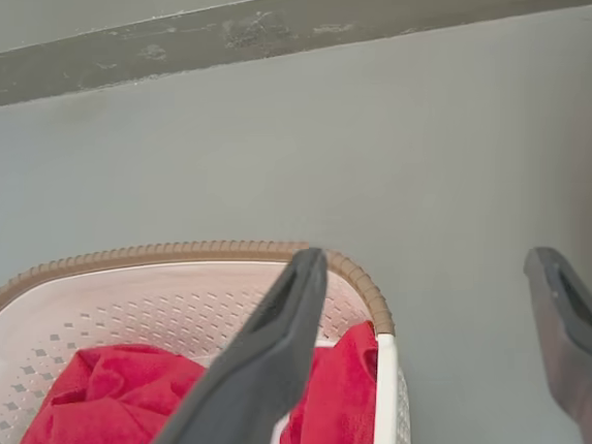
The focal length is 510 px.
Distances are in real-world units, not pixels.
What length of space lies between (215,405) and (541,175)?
0.40m

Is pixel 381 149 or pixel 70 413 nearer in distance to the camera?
pixel 70 413

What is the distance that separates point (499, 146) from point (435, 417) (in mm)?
240

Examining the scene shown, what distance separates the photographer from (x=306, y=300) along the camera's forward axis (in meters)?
0.09

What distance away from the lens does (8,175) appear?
26.79 inches

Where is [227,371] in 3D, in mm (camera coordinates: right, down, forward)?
(-10, 23, 80)

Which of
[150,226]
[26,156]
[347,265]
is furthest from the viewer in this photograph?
[26,156]

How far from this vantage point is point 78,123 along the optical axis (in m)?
0.68

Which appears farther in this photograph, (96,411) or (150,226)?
(150,226)

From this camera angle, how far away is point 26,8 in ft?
2.40

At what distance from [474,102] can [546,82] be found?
0.231ft

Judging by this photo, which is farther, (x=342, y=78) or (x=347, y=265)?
(x=342, y=78)

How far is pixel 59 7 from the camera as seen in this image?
700mm

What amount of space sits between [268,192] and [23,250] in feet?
0.91

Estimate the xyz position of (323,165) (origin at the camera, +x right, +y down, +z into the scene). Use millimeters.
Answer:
(29, -54, 497)

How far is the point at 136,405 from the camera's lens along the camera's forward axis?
0.34m

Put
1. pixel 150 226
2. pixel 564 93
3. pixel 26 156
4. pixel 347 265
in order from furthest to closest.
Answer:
pixel 26 156 → pixel 150 226 → pixel 564 93 → pixel 347 265

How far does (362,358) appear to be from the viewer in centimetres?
28.5

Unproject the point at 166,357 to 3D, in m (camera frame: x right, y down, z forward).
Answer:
(-0.088, 0.096, 0.383)

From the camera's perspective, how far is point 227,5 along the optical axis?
568 mm

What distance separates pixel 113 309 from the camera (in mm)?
374

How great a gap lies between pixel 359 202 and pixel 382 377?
9.71 inches

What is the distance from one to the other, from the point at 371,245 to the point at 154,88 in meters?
0.38
